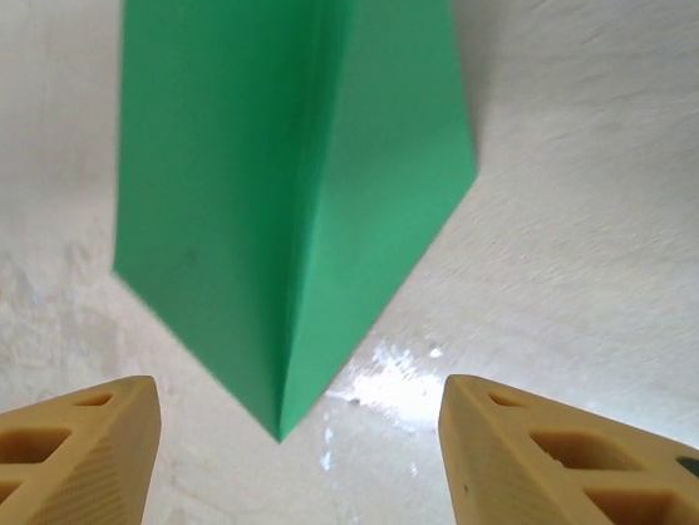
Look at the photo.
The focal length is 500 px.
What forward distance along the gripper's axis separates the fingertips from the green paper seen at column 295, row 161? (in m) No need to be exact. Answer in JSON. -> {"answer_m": 0.08}
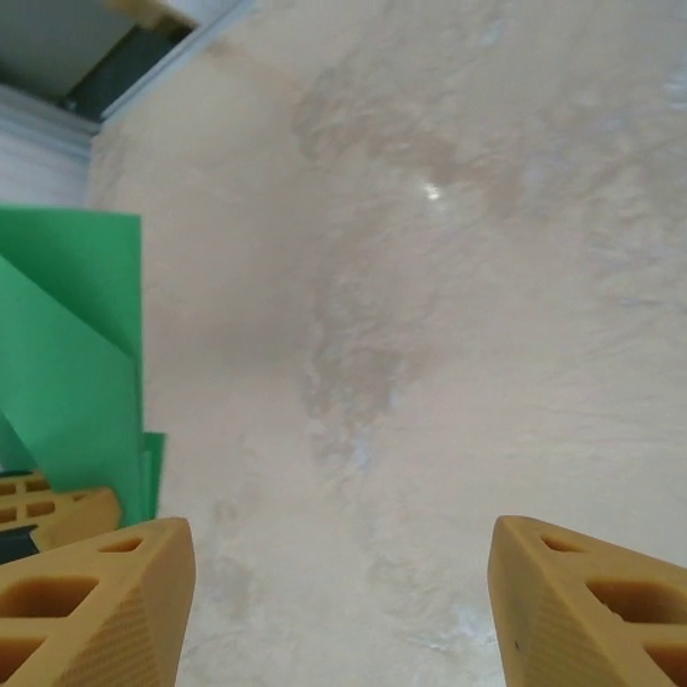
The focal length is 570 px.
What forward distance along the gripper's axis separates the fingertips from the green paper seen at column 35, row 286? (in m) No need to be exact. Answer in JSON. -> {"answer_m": 0.12}
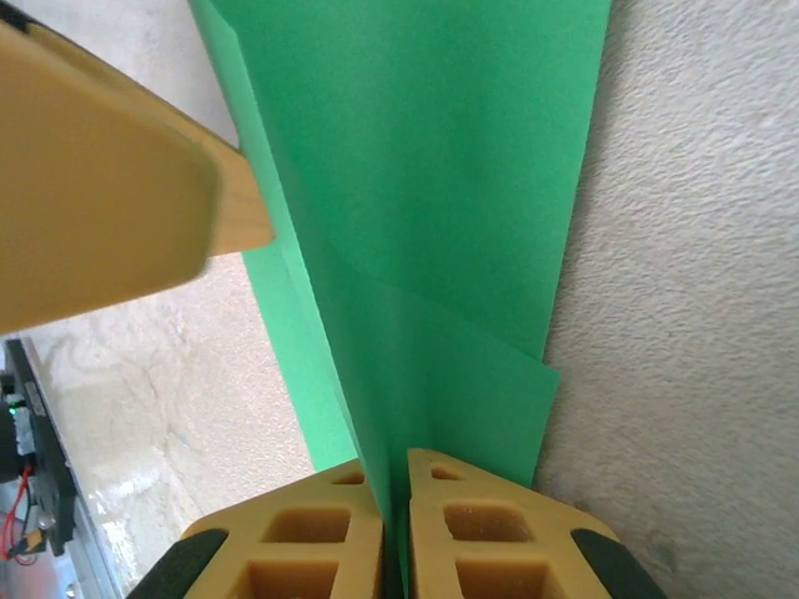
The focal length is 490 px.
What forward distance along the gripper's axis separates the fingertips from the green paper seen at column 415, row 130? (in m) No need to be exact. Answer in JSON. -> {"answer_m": 0.02}
